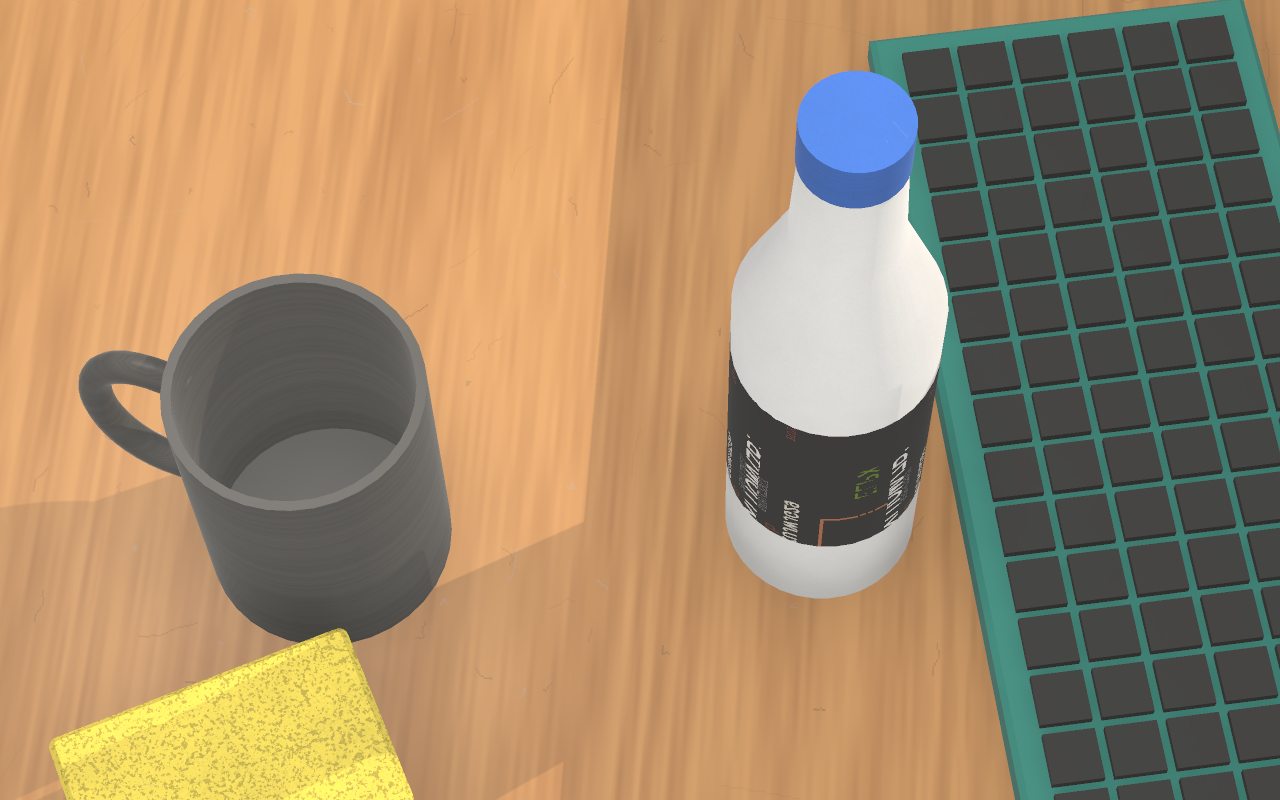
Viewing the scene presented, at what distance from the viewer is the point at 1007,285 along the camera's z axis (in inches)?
37.25

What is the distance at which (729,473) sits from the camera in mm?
885

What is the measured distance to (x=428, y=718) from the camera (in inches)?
35.27

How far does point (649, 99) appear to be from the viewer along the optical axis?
39.26 inches

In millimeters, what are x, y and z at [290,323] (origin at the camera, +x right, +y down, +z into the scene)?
(-105, -23, 873)

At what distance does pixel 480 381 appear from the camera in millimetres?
949

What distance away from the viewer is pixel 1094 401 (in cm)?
92.4

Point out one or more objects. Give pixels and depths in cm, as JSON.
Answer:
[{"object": "bottle", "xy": [835, 353], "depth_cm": 77.8}]

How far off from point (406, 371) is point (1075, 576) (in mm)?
215

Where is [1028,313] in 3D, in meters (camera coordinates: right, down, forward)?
(0.125, -0.028, 0.938)

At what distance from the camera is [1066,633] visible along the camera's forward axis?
2.911ft

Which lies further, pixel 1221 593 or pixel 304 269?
pixel 304 269

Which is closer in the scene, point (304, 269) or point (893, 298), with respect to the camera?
point (893, 298)

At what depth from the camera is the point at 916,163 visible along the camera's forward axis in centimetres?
96.8

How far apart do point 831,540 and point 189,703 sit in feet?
0.65

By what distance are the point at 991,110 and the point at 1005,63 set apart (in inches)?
0.77

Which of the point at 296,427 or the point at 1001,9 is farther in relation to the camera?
the point at 1001,9

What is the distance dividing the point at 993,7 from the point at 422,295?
0.741 ft
